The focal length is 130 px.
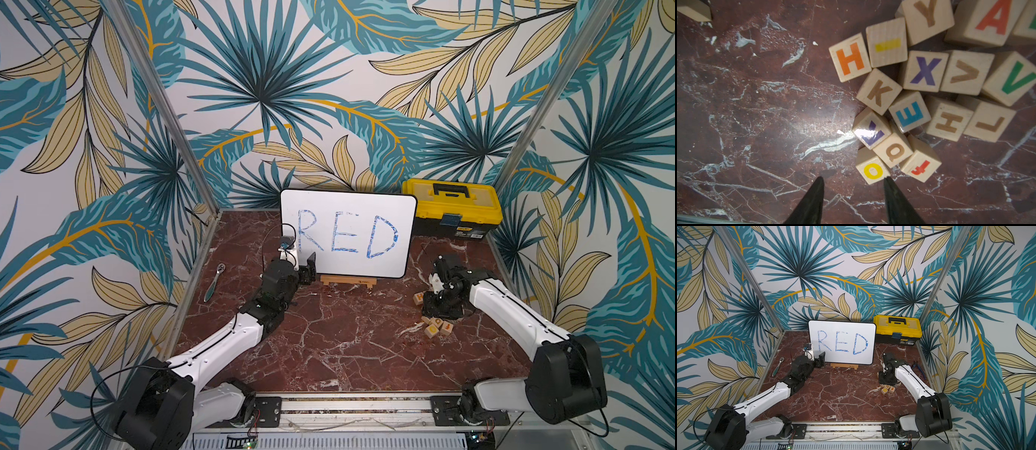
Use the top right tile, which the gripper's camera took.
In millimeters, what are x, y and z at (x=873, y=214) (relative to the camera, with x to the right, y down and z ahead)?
(28, 155, 211)

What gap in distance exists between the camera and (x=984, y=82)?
10.5cm

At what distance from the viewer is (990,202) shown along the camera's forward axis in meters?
0.179

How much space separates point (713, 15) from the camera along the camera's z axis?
136mm

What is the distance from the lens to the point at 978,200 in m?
0.180

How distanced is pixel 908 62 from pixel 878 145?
0.259 feet

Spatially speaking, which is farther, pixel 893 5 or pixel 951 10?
pixel 893 5

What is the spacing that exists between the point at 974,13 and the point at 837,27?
0.110 meters

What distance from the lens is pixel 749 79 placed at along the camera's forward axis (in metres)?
0.157

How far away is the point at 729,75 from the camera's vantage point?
157 millimetres

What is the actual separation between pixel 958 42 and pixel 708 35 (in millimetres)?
265

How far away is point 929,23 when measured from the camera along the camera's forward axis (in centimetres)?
9.4

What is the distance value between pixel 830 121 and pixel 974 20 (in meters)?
0.155

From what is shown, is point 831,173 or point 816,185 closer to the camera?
point 816,185

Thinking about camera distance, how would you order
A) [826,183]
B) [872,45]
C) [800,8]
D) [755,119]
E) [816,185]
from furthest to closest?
[826,183] → [755,119] → [800,8] → [872,45] → [816,185]

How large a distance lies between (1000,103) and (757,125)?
272 mm

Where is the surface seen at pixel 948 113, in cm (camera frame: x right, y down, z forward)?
(8.1, 0.1, 11.5)

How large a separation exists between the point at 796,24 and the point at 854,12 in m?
0.061

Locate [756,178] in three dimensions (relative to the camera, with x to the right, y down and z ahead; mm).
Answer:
(-169, 106, 214)

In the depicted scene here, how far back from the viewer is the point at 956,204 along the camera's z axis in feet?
0.610

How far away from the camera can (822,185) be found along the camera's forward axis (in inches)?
3.63

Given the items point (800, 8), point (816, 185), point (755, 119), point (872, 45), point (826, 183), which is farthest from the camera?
point (826, 183)

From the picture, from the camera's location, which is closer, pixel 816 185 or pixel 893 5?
pixel 816 185
